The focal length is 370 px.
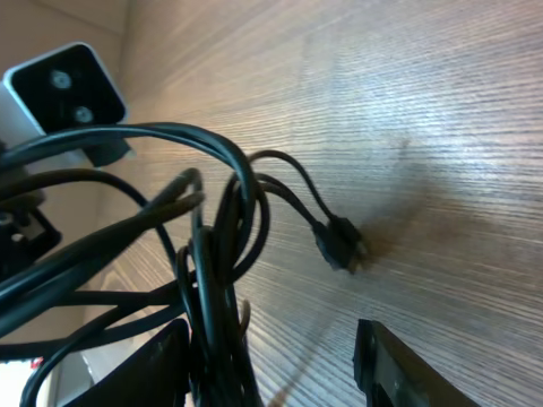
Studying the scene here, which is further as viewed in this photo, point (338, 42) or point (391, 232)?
point (338, 42)

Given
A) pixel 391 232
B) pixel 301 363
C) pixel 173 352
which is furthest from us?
pixel 301 363

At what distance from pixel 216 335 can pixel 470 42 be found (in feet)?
0.606

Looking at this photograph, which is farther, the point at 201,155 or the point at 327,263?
the point at 201,155

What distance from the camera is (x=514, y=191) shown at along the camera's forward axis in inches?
6.27

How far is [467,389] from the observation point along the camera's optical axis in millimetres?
166

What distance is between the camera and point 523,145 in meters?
0.158

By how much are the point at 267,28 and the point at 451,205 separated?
9.49 inches

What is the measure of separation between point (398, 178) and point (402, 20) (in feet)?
0.315

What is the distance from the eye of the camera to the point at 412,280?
0.634 ft

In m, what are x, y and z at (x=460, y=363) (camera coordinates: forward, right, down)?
(0.169, 0.089, 0.075)

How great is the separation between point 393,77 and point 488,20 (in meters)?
0.055

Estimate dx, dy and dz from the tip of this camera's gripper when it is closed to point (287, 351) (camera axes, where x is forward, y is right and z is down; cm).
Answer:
(16.9, 1.0, 7.2)

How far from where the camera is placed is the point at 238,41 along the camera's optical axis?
37.5 cm

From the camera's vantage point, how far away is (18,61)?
687 millimetres

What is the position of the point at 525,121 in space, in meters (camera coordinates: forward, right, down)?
(0.159, 0.112, -0.036)

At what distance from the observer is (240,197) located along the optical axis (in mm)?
119

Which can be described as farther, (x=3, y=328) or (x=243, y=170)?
(x=243, y=170)

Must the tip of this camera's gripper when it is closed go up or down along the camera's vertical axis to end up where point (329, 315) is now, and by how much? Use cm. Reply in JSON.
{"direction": "down", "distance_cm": 3.8}

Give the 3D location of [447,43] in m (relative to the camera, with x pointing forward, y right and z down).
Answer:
(0.192, 0.094, -0.085)

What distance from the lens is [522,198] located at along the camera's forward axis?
0.512 ft

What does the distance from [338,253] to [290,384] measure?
0.108 meters

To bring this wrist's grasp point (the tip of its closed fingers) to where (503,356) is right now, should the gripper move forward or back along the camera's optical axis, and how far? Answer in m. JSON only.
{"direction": "forward", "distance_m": 0.061}

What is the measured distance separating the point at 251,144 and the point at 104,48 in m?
0.603

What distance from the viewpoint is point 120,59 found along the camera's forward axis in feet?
2.527

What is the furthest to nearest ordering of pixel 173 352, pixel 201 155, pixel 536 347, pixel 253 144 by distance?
pixel 201 155
pixel 253 144
pixel 536 347
pixel 173 352

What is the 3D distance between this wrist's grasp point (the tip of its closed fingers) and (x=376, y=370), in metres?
0.026
